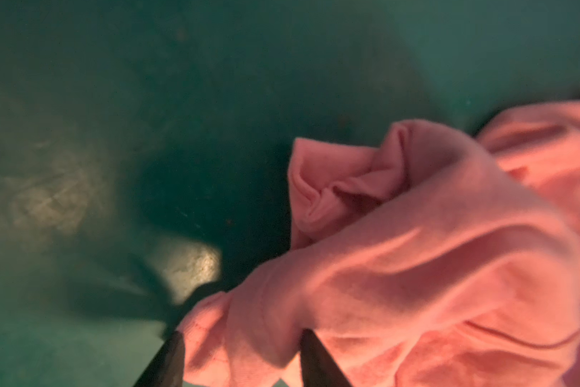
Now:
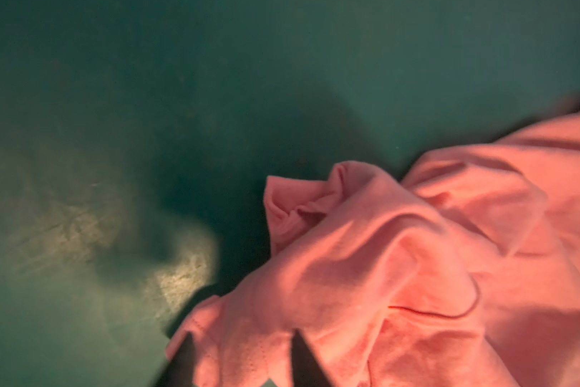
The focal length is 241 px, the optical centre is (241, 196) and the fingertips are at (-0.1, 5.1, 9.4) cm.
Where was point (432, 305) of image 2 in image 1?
[502, 325]
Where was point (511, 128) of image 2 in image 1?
out of view
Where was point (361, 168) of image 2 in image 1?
[435, 134]
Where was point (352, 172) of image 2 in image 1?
[419, 138]
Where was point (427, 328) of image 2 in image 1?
[483, 344]
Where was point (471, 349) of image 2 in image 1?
[544, 379]
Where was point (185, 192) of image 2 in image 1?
[176, 158]
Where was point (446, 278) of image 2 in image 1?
[546, 309]
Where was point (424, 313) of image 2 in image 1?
[486, 329]
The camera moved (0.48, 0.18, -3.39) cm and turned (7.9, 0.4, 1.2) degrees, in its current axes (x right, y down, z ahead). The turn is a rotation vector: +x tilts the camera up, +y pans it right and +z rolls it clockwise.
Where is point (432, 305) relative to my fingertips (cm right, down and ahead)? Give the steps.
In image 1: (502, 325)
Lens distortion: small
Corrected for the turn = (502, 325) rotated by (-7.9, -0.4, -1.2) degrees = (524, 364)
Disparity in x = 524 − 432 = 92 px
Pixels from centre = 524 − 241 = 283 px
Depth = (focal length × move right − pixels from centre × move ahead) ÷ disparity = (241 × 0.48 − 283 × (-3.39)) ÷ 92 = (115.68 − (-959.37)) ÷ 92 = 1075.05 ÷ 92 = 11.7 cm
Right of the camera ≈ 9.3 cm
Down from the camera ≈ 4.9 cm
Offset = (right, down, depth) − fingertips = (9.3, 4.9, 11.7) − (-0.1, 5.1, 9.4) = (9.4, -0.2, 2.3) cm
Between the fingers? no
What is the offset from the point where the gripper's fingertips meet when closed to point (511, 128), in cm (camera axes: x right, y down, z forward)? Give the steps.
In image 1: out of view, so can't triangulate
Depth ≈ 17.3 cm
Right of the camera ≈ 19.4 cm
Down from the camera ≈ -4.7 cm
Offset = (right, down, depth) − fingertips = (19.4, -4.7, 17.3) − (-0.1, 5.1, 9.4) = (19.5, -9.8, 7.9) cm
Between the fingers? no
